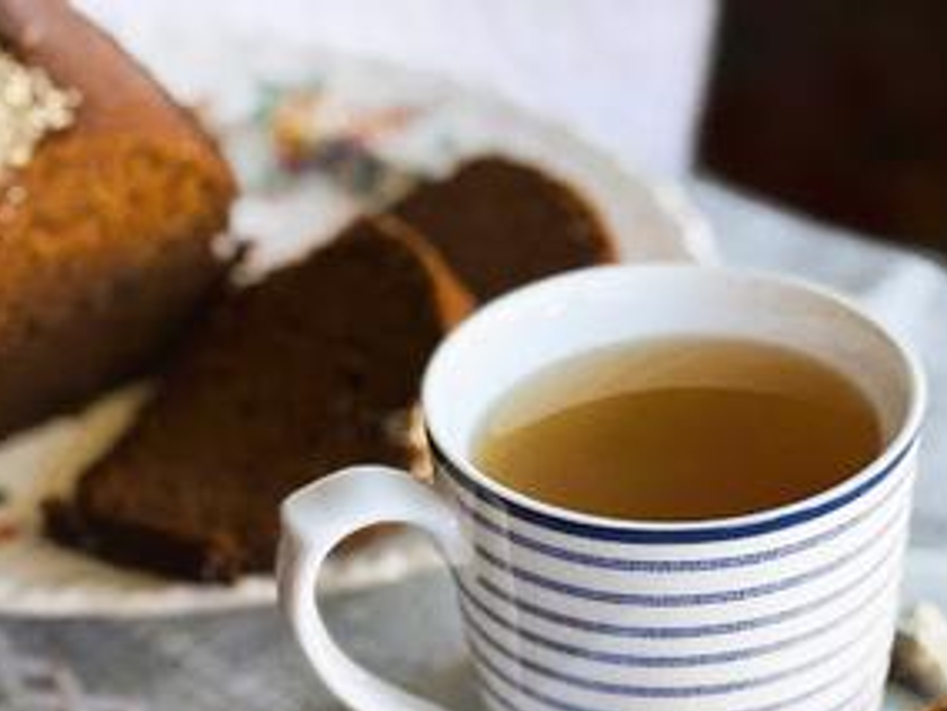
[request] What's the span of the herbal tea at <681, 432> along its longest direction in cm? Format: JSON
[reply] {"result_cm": 7.0}
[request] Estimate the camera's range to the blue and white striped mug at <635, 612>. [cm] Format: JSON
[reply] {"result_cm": 51.3}
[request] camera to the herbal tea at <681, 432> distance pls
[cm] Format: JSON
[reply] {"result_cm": 55.7}
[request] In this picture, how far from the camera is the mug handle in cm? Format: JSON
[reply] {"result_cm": 54.4}
